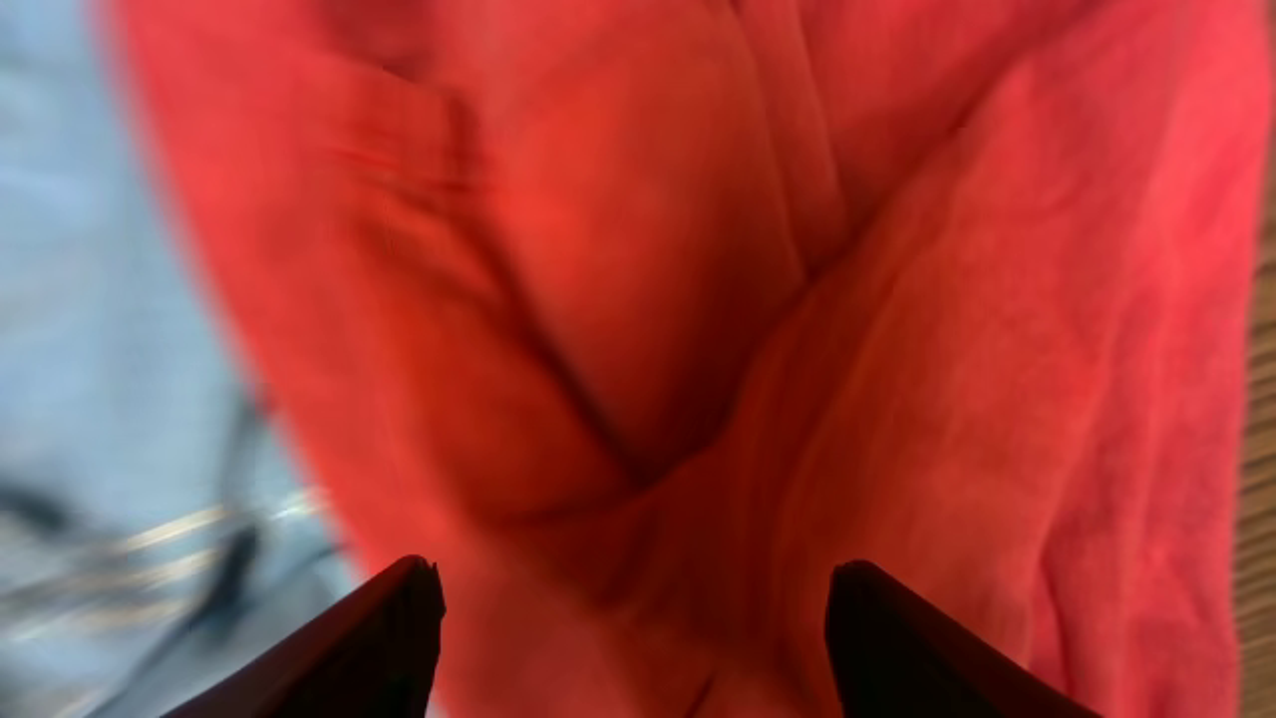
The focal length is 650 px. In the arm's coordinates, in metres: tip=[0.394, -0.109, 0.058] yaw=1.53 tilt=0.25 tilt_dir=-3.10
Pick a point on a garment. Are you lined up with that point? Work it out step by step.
Garment: at (732, 292)
Going straight down, the gripper lands at: (637, 456)
Error right in the picture: about 0.020 m
Error up in the picture: about 0.040 m
Picture right, in the arm's axes = (cos(yaw), sin(yaw)) = (cos(1.53), sin(1.53)) = (0.041, 0.999)
Picture up, in the arm's axes = (-sin(yaw), cos(yaw)) = (-0.999, 0.041)
Move = error right * picture right + error up * picture up = 0.020 * (0.041, 0.999) + 0.040 * (-0.999, 0.041) = (-0.039, 0.022) m
New position = tip + move = (0.394, -0.109) + (-0.039, 0.022) = (0.355, -0.087) m
Distance to move = sqrt((-0.039)^2 + 0.022^2) = 0.045 m
Lined up (within 0.02 m)? 0.045 >= 0.02, so no
